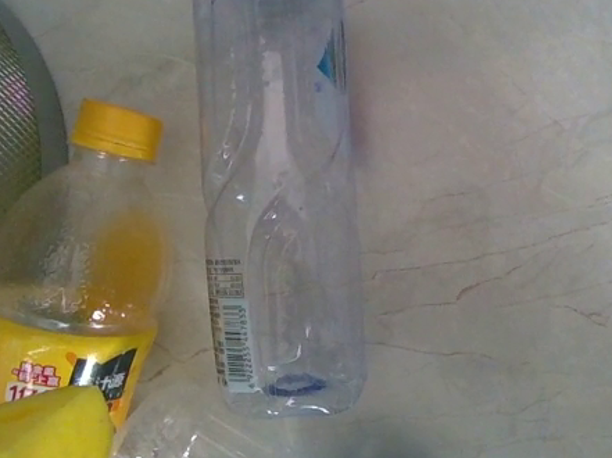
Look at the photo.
After rotating the image 180 degrees, would the orange-juice bottle seen at x=77, y=260 be shown higher than the yellow-orange cap seen at x=111, y=128?
1) no
2) yes
2
Which of the orange-juice bottle seen at x=77, y=260 or the yellow-orange cap seen at x=111, y=128 survives longer if the picture is cropped upward from its bottom?
1) the yellow-orange cap
2) the orange-juice bottle
1
